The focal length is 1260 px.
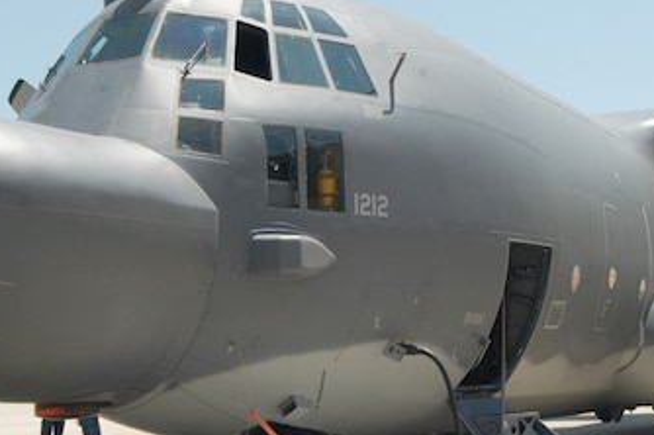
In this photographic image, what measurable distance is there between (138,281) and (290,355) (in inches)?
59.5

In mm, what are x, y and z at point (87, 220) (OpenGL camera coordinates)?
(-1335, -18, -7126)

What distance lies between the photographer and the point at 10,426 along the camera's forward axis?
98.2 ft

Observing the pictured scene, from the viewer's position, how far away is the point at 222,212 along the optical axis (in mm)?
8001

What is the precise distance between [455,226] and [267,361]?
1.99 meters

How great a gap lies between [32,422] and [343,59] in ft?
81.6

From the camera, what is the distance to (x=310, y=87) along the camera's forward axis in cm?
890

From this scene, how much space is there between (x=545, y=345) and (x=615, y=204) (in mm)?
2115

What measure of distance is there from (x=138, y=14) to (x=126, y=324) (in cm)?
252

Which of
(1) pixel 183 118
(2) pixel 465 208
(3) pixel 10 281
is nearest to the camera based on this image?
(3) pixel 10 281

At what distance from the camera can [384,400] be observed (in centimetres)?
952

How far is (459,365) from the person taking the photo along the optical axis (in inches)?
394

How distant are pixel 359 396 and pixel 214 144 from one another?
2301 mm

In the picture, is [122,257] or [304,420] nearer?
[122,257]

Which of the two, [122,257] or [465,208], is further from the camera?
[465,208]

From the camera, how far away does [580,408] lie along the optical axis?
13.0 metres

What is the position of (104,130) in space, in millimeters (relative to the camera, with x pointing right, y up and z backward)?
(-1381, 541, -7973)

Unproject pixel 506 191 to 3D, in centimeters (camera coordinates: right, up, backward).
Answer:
(145, 21, -1019)

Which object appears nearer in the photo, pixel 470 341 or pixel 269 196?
pixel 269 196

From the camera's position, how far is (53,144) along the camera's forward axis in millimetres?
7292

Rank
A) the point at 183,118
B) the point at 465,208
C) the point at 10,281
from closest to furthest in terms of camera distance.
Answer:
the point at 10,281, the point at 183,118, the point at 465,208

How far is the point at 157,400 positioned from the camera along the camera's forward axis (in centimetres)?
815

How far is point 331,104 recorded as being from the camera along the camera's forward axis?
8932 mm
